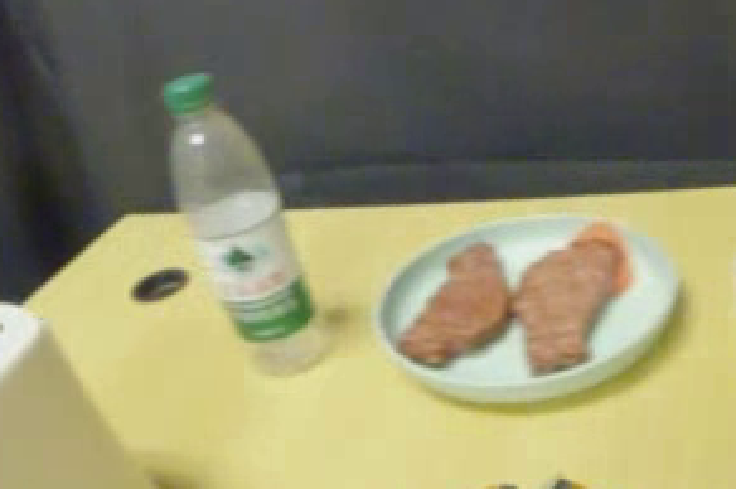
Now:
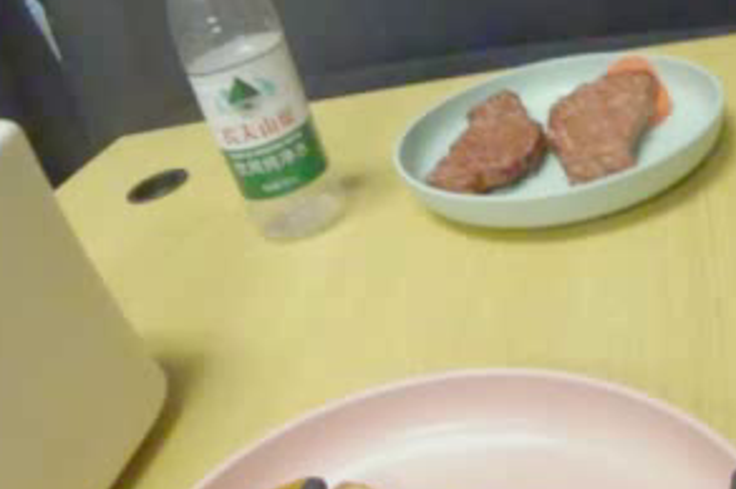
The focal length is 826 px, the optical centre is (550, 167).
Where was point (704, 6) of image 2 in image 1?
[692, 142]
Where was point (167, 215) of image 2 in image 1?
[168, 320]
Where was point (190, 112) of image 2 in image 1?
[193, 192]
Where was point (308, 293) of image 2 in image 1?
[291, 437]
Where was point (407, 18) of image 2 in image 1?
[404, 125]
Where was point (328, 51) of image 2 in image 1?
[328, 151]
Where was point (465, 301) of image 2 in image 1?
[423, 468]
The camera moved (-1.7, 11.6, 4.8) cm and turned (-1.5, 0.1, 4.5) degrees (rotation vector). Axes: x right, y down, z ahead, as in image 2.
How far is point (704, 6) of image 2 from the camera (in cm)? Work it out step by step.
Match in image 1: (692, 142)
Lens distortion: too large to triangulate
Depth by eye ~ 79.8 cm
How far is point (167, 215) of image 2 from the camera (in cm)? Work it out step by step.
Match in image 1: (168, 320)
Lens distortion: too large to triangulate
Depth by eye ~ 59.4 cm
